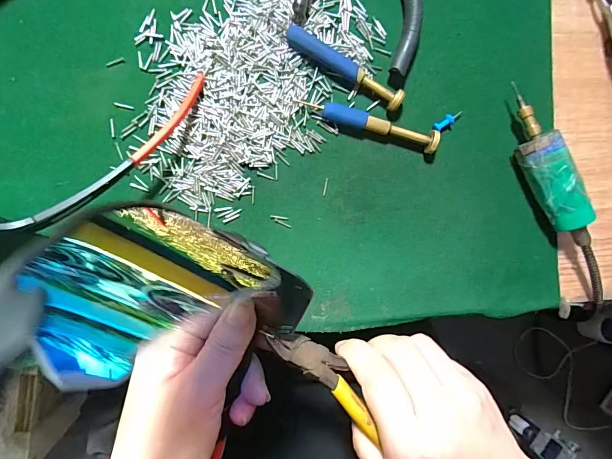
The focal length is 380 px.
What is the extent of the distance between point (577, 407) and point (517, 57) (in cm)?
128.7

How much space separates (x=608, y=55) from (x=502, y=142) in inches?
4.18

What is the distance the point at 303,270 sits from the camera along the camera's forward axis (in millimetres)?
263

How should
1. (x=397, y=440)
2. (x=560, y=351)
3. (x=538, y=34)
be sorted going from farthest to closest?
(x=560, y=351)
(x=538, y=34)
(x=397, y=440)

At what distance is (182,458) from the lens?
0.579 ft

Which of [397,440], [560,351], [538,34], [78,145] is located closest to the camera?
[397,440]

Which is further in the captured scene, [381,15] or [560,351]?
[560,351]

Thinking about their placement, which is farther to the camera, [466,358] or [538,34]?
[466,358]

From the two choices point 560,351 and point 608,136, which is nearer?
point 608,136

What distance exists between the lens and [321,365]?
0.210 meters

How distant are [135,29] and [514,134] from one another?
26.6 cm

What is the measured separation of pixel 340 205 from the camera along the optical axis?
26.4cm

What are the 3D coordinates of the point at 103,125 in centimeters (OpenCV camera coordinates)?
(-13.0, -6.6, 24.7)

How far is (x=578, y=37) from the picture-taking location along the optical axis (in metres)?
0.280

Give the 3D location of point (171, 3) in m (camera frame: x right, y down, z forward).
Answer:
(-0.087, -0.146, 0.248)

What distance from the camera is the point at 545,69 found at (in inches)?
10.93

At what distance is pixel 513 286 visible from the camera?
274mm

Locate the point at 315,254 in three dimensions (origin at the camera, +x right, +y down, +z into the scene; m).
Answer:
(0.007, 0.017, 0.264)

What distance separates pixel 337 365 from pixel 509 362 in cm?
115.0

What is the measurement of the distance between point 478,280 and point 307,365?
143mm

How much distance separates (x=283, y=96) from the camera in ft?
0.840

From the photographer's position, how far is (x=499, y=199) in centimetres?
27.6

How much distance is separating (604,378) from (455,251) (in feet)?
3.911
